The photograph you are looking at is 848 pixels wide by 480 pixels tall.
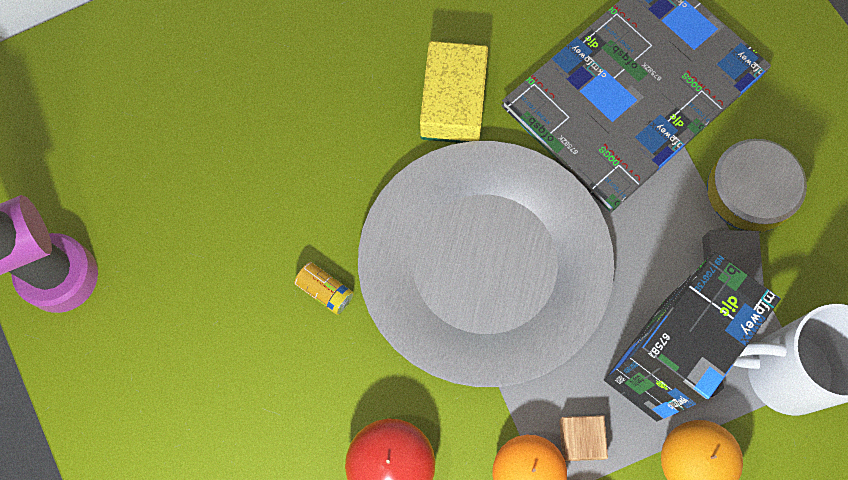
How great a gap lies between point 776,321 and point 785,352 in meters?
0.110

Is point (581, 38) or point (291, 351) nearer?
point (291, 351)

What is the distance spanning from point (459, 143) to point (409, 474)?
0.320 metres

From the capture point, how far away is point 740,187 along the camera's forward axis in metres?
0.846

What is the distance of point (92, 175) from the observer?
0.896m

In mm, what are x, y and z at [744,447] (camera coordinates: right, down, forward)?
(285, 185, 812)

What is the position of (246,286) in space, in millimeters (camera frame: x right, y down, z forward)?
(-168, 44, 861)

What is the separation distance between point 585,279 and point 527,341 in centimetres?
8.0

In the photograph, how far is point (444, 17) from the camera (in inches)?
37.14

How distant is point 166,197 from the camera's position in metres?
0.889

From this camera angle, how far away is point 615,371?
77.7 centimetres

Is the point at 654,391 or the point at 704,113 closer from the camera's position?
the point at 654,391

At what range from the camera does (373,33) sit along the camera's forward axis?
93.9 cm

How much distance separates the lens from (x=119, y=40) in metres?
0.940

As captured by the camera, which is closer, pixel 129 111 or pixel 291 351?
pixel 291 351

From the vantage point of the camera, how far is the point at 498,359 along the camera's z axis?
825 millimetres

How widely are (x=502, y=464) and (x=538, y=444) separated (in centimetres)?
3.4
